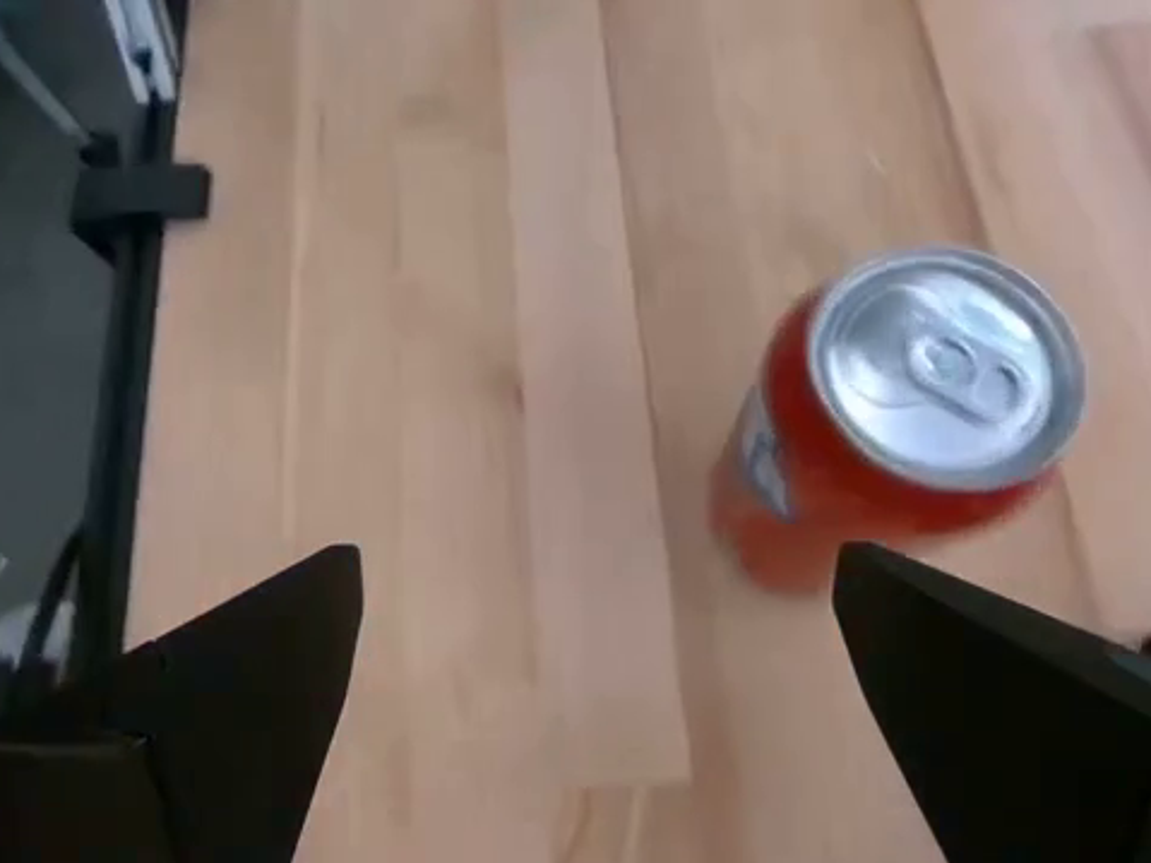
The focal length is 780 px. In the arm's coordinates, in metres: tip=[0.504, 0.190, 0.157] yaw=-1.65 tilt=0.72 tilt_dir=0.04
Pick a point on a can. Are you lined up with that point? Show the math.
Can: pixel (907, 424)
Where the gripper would land if lowered vertically: (616, 661)
Gap right in the image ≈ 0.060 m
Gap up in the image ≈ 0.037 m
Image right, in the arm's axes = (cos(yaw), sin(yaw)) = (cos(-1.65), sin(-1.65)) = (-0.079, -0.997)
Image up, in the arm's axes = (-sin(yaw), cos(yaw)) = (0.997, -0.079)
Move = gap right * image right + gap up * image up = 0.060 * (-0.079, -0.997) + 0.037 * (0.997, -0.079) = (0.032, -0.063) m
Goal = tip + move = (0.504, 0.190) + (0.032, -0.063) = (0.536, 0.127) m
Distance to move = sqrt(0.032^2 + (-0.063)^2) = 0.071 m
Lined up (within 0.02 m)? 0.071 >= 0.02, so no
